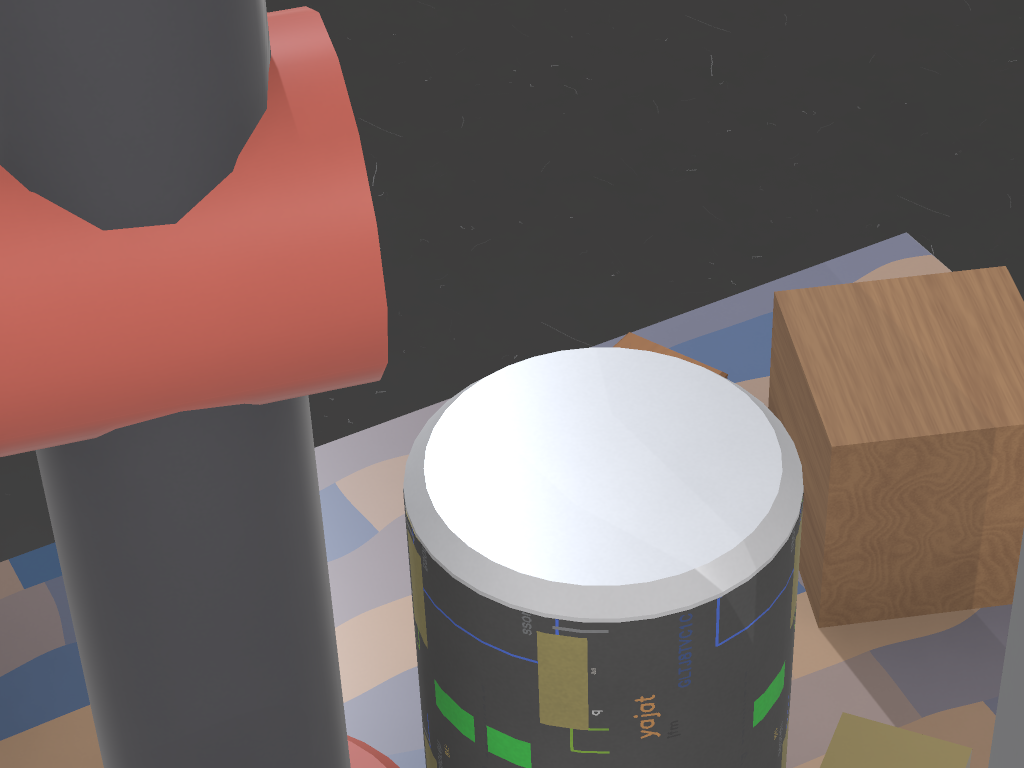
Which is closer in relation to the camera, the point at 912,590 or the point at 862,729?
the point at 862,729

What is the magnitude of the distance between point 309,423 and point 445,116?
74.19 inches

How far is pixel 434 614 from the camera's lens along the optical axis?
16.90 inches

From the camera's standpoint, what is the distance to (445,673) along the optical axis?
437 millimetres

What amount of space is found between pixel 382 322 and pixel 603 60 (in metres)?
2.00

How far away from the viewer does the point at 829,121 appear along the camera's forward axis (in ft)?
7.30

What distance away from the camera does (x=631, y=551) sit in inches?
16.23

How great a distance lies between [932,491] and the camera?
52.5 cm

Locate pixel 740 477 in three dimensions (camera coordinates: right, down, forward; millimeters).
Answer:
(42, 17, 426)

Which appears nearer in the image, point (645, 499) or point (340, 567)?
point (645, 499)

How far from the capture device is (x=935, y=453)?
1.699ft

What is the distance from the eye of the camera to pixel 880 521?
529 mm

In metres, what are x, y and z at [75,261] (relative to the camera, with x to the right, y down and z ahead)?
(-0.062, -0.017, 0.331)

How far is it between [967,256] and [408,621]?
156.8 cm

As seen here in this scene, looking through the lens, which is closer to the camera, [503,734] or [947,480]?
[503,734]

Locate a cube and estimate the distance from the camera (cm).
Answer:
[905,440], 51.4 cm

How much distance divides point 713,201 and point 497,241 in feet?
0.67

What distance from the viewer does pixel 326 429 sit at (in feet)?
6.24
